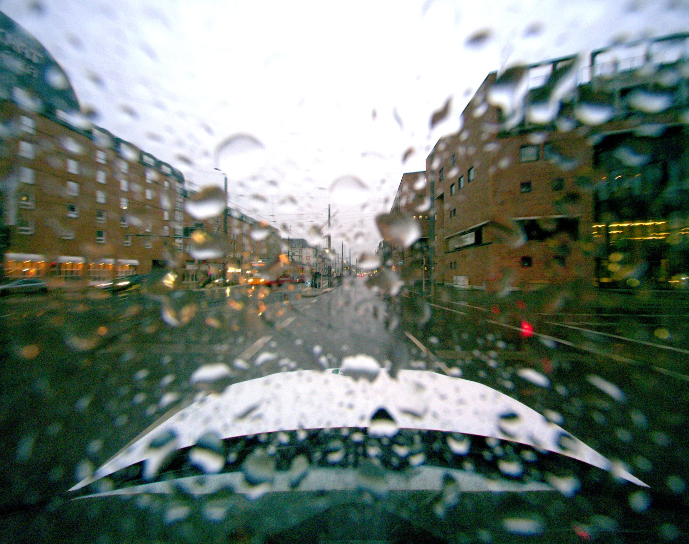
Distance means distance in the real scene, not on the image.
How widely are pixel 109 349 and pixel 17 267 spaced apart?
37.7 metres

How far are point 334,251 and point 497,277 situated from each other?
1574 centimetres

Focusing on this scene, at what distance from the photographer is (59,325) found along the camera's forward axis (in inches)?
301

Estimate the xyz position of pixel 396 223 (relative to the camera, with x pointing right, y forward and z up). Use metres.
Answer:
(12.47, 67.68, 12.25)

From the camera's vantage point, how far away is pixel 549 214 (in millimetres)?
22444

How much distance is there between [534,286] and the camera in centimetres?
2156

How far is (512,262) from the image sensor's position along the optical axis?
916 inches

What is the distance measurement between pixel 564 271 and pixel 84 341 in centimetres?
2931

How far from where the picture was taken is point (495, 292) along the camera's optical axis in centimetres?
2378

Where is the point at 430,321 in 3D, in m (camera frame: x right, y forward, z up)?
(2.58, 8.20, -1.61)

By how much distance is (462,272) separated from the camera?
30.3m

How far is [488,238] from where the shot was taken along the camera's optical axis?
25.2m

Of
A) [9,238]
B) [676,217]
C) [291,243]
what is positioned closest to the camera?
[291,243]

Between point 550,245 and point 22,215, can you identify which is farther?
point 22,215

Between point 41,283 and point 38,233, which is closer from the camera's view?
point 41,283

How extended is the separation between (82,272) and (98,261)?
2.25m

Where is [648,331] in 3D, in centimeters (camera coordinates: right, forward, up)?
(2270, 1956, -456)

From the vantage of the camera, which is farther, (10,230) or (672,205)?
(10,230)

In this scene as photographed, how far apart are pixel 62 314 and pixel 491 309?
27777 millimetres

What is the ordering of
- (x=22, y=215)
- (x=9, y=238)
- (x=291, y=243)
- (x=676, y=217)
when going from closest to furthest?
(x=291, y=243), (x=676, y=217), (x=9, y=238), (x=22, y=215)

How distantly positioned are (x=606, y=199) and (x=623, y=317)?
376 inches

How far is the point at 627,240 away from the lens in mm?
20542

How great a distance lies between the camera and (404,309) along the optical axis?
37548 millimetres
